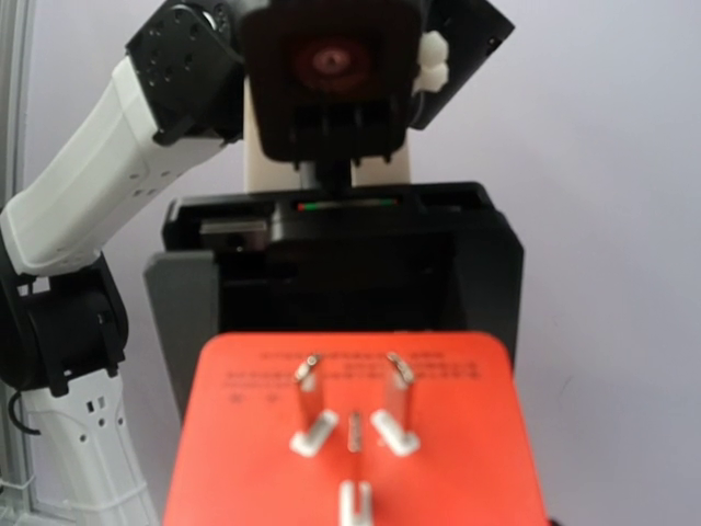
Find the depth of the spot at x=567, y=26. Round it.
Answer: around 19 in
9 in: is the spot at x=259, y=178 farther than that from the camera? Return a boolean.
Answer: false
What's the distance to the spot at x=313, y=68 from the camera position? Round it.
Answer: around 4 in
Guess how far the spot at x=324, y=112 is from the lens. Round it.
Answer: around 5 in
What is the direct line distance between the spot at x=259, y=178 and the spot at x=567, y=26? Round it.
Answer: around 17 in
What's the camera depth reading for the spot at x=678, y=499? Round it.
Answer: around 23 in
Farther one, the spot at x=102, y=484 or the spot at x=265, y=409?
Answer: the spot at x=102, y=484
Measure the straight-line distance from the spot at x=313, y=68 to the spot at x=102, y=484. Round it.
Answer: around 14 in
